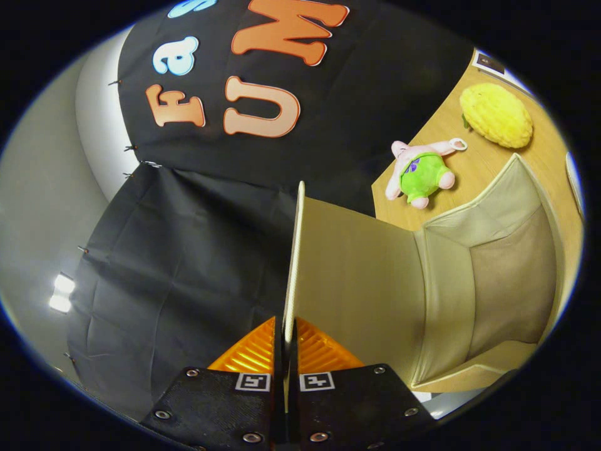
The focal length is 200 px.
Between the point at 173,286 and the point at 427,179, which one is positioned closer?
the point at 427,179

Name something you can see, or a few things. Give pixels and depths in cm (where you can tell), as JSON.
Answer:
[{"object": "plush toy", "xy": [421, 173], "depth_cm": 38.9}, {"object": "box lid", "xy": [355, 275], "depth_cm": 18.6}, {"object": "counter", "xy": [446, 125]}]

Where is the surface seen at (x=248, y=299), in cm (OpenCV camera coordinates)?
(-19.6, 32.8, 72.6)

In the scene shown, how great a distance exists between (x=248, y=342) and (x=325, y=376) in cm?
5.3

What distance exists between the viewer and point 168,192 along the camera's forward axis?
86.2cm

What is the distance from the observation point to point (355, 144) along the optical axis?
2.379 feet

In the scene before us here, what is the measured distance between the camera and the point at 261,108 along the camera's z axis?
2.059 ft

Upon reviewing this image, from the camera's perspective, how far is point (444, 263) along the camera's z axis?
232 mm

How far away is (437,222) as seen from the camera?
0.24 m

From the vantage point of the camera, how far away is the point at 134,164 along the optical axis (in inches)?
37.69

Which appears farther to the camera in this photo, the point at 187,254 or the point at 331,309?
the point at 187,254

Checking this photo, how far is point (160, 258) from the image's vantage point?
0.69 metres

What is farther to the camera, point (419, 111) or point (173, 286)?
point (173, 286)

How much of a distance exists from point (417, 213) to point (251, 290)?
657mm

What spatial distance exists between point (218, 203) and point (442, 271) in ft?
3.00

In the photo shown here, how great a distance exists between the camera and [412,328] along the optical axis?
17.9 cm

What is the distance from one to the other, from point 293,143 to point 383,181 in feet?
1.30

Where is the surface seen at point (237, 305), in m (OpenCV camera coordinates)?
(-0.236, 0.348, 0.700)
